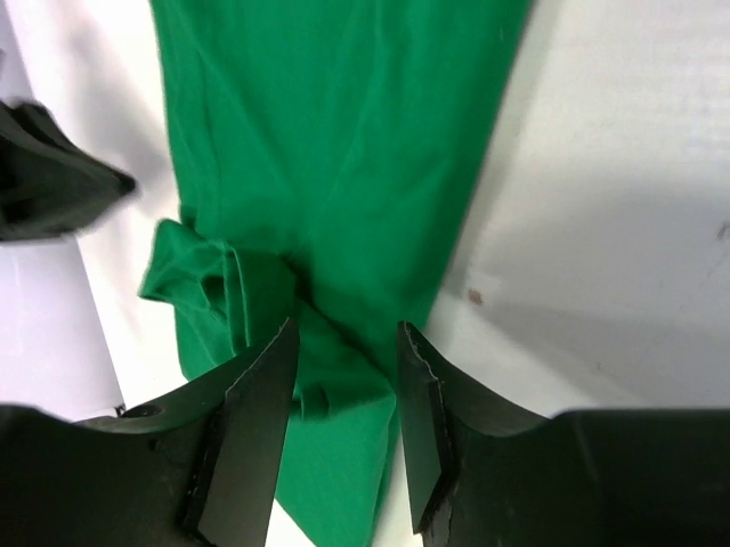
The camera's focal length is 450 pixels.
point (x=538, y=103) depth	12 centimeters
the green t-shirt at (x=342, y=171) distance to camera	17 centimeters
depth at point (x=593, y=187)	12 centimeters
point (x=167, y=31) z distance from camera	25 centimeters
